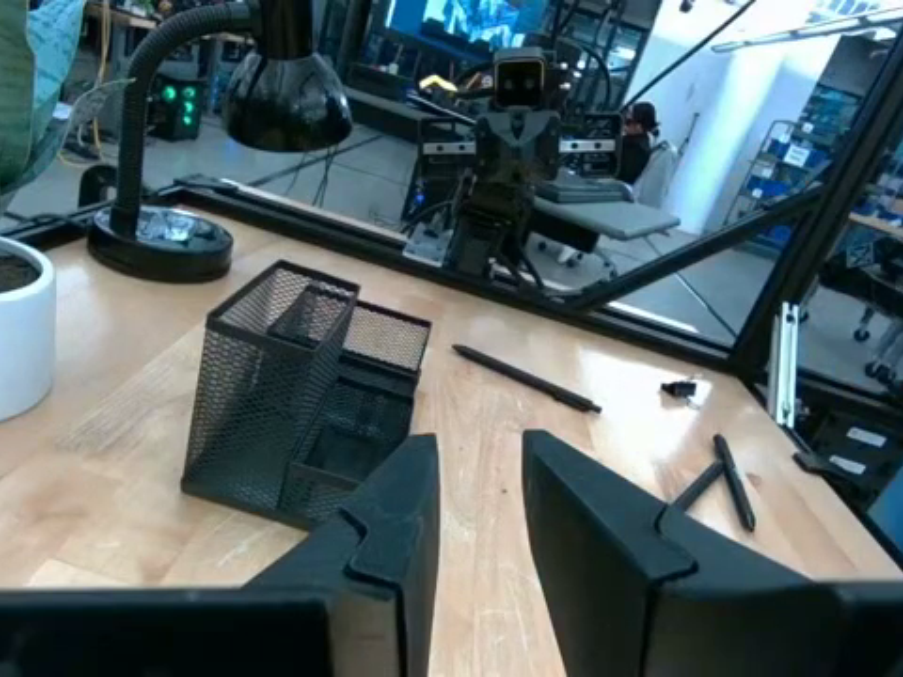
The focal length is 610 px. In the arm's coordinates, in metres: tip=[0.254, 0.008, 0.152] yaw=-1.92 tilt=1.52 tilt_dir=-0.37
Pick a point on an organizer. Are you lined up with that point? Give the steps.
Organizer: pixel (305, 407)
Where the gripper would land if it went straight down: below the picture
Gap right in the picture ≈ -0.039 m
Gap up in the picture ≈ 0.162 m
Picture right, in the arm's axes = (cos(yaw), sin(yaw)) = (cos(-1.92), sin(-1.92)) = (-0.342, -0.940)
Picture up, in the arm's axes = (-sin(yaw), cos(yaw)) = (0.940, -0.342)
Move = gap right · picture right + gap up · picture up = -0.039 · (-0.342, -0.940) + 0.162 · (0.940, -0.342) = (0.166, -0.019) m
Target = tip + move = (0.254, 0.008) + (0.166, -0.019) = (0.420, -0.011) m
Distance to move = √(0.166² + (-0.019)²) = 0.167 m
Lined up (within 0.02 m)? 0.167 ≥ 0.02, so no
